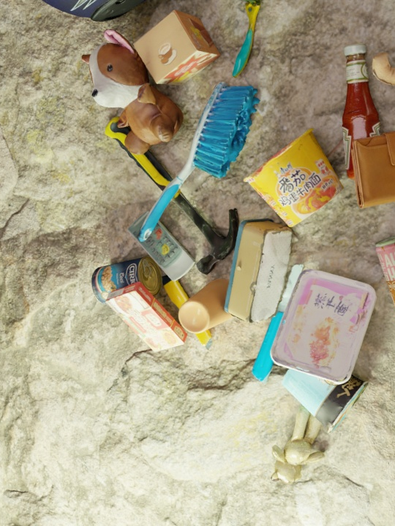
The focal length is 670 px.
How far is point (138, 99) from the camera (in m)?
1.066
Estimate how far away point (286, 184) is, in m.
1.019
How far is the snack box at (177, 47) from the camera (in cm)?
111.3
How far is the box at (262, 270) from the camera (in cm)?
114.0
